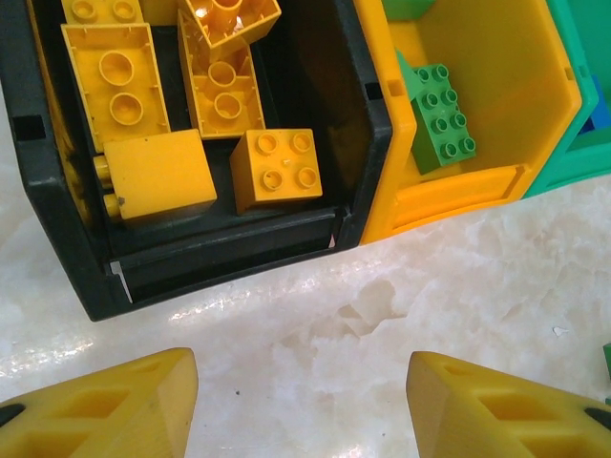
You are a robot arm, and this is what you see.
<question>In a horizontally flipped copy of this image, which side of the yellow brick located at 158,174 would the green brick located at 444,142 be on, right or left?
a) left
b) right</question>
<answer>a</answer>
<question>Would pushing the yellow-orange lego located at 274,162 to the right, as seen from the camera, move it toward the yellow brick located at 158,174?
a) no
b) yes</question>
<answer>a</answer>
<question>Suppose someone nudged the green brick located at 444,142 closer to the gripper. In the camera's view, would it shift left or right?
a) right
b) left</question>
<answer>b</answer>
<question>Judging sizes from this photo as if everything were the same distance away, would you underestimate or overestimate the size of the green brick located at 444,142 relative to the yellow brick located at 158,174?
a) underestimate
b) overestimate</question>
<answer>a</answer>
